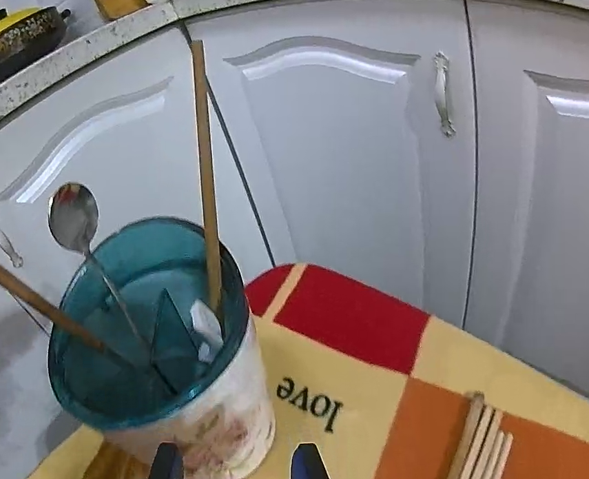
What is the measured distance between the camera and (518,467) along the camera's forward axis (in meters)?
0.215

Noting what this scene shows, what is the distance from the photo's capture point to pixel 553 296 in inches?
21.30

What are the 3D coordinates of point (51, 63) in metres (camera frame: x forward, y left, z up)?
(0.464, 0.300, 0.256)

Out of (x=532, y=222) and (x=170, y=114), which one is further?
(x=170, y=114)

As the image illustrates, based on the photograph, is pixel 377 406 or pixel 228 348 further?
pixel 377 406

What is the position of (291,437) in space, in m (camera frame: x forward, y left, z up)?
(0.267, 0.000, -0.134)

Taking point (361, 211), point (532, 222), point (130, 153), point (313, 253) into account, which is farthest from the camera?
point (313, 253)

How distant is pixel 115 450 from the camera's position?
0.922 feet

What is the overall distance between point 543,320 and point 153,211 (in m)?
0.655

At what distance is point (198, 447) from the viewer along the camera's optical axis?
0.195 meters

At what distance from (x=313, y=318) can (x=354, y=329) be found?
0.127 ft

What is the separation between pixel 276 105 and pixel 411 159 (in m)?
0.230

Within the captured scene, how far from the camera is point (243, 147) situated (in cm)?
78.4

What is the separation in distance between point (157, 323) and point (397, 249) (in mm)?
525

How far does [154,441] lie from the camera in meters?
0.179

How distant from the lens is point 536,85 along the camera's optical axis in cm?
39.6

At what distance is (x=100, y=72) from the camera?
55.1 cm

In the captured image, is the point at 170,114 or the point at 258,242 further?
the point at 258,242

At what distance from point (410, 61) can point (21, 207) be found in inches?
21.11

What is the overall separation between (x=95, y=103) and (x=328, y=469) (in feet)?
1.859

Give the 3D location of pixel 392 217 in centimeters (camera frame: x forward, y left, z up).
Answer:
(67.1, -15.6, 4.0)

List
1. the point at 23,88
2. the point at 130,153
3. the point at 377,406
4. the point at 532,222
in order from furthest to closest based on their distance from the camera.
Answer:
1. the point at 130,153
2. the point at 532,222
3. the point at 23,88
4. the point at 377,406

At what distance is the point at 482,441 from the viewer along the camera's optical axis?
0.232 m
